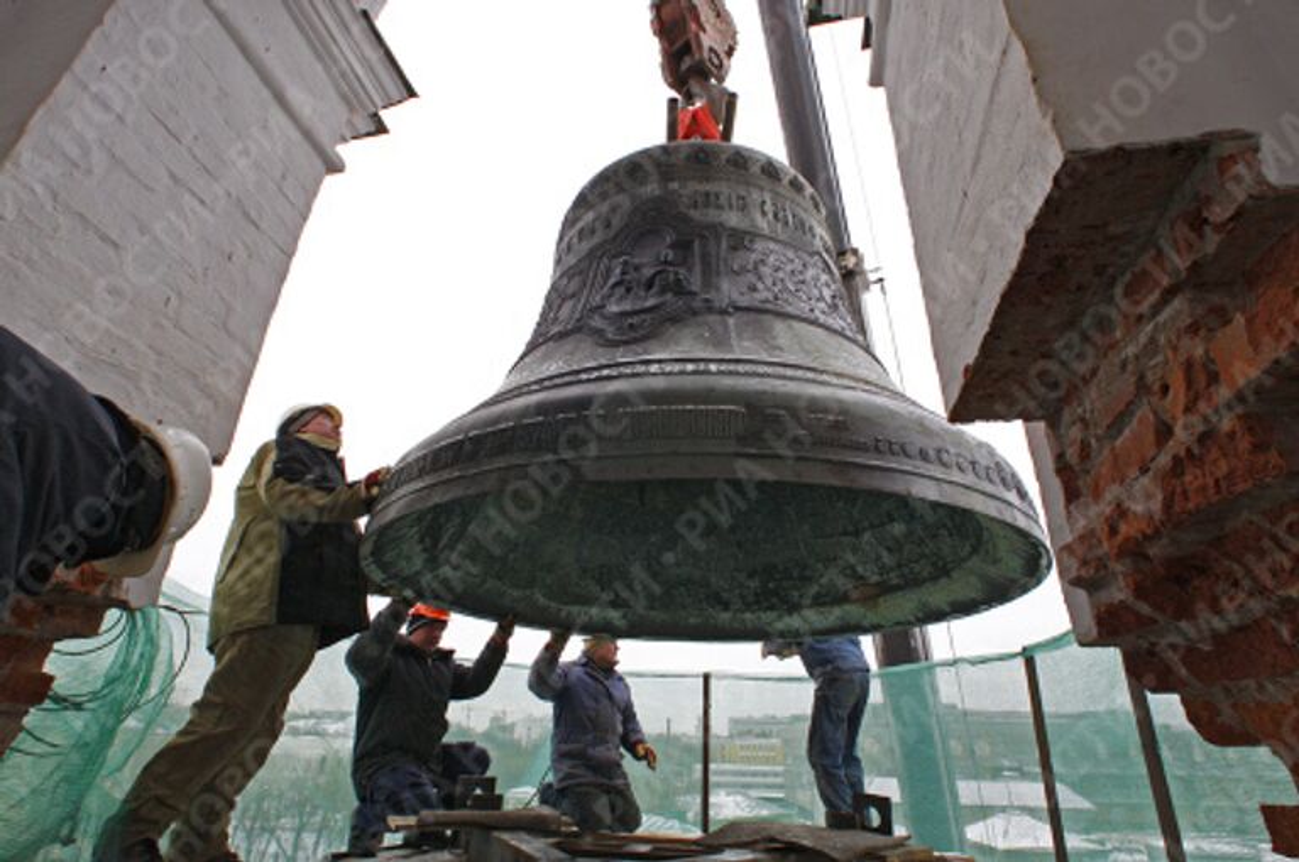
the man wearing orange hard hat near (408, 714) depth (from camera) (m) = 4.41
